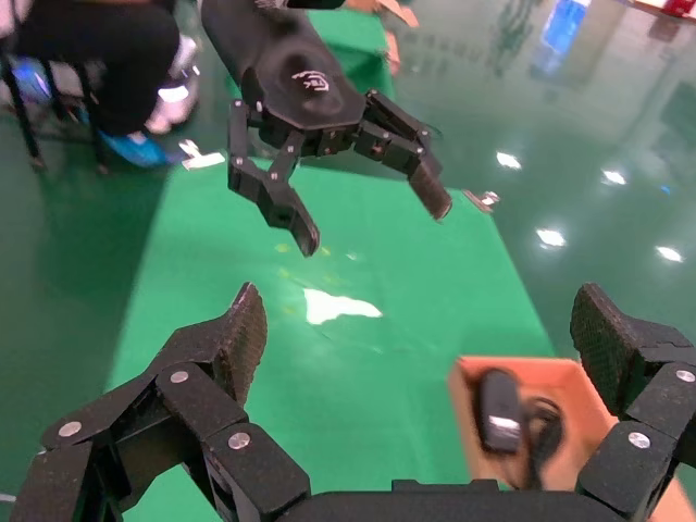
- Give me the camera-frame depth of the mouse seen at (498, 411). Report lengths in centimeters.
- Maybe 57.8cm.
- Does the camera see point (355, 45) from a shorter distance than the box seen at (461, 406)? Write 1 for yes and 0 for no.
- 0
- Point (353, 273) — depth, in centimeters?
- It's about 75.6cm away.
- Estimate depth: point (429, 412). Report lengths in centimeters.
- 60.0cm.
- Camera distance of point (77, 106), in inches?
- That's 83.0in.
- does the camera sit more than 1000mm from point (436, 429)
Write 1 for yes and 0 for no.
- 0
